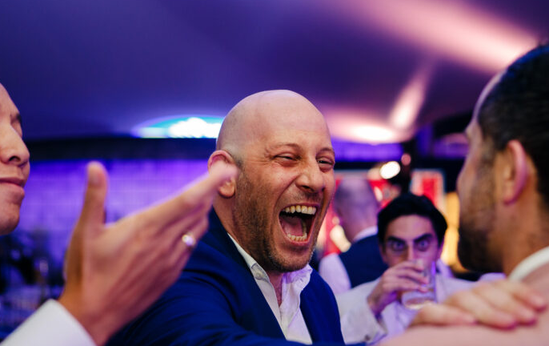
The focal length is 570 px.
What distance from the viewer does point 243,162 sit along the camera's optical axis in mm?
1717

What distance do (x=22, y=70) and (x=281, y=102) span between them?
6.60 metres

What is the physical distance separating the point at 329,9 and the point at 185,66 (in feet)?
7.96

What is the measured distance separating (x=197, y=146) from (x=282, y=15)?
16.1 ft

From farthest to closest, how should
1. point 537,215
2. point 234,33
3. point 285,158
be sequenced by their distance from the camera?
point 234,33, point 285,158, point 537,215

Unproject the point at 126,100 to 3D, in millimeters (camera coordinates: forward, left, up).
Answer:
(8637, 2204, 1072)

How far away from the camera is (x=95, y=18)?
6.14 meters

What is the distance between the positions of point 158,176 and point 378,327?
825 cm

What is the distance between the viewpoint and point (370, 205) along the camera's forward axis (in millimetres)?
4534

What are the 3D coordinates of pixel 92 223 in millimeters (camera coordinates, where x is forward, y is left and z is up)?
(807, 254, -71)

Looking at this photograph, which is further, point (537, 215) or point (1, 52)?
point (1, 52)

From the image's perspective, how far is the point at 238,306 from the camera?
1421 millimetres

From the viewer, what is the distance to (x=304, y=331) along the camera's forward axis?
1.76 meters

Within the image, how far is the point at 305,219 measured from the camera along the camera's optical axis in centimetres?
191

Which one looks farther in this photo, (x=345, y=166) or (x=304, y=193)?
(x=345, y=166)

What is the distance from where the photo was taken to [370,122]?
9741 millimetres

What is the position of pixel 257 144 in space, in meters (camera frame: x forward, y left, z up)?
(1.70, 0.05, 0.08)

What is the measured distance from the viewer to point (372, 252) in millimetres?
4010

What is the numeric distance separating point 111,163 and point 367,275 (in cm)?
751

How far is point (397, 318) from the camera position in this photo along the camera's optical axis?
10.3ft

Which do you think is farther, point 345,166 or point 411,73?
point 345,166

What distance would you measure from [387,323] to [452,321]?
91.9 inches

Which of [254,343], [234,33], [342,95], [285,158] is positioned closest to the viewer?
[254,343]
